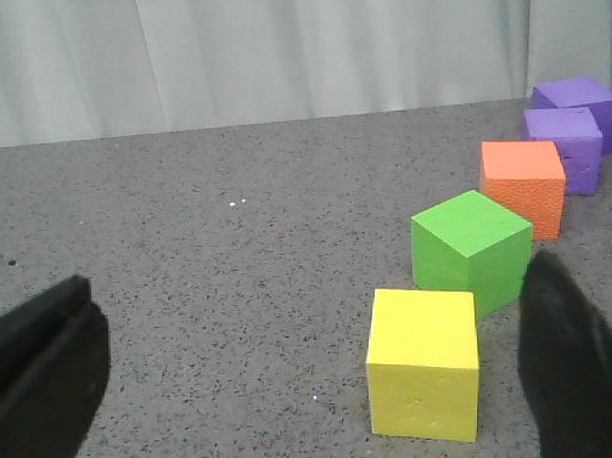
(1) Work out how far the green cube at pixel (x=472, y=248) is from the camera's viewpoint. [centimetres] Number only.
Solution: 39.4
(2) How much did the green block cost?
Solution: I can't tell the green block's price from a photo.
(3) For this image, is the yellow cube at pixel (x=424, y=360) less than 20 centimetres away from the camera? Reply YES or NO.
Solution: NO.
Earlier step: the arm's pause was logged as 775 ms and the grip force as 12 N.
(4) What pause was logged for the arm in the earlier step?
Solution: The logged pause was 775 ms.
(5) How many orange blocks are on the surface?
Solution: One orange block.
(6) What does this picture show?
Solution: Several brightly coloured blocks sit on a speckled dark grey surface in front of a pale backdrop, with dark, blurry gripper fingers at the lower edges.
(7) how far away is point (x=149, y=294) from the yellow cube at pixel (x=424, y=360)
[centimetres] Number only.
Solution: 25.9
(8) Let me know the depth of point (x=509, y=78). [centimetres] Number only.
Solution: 69.8
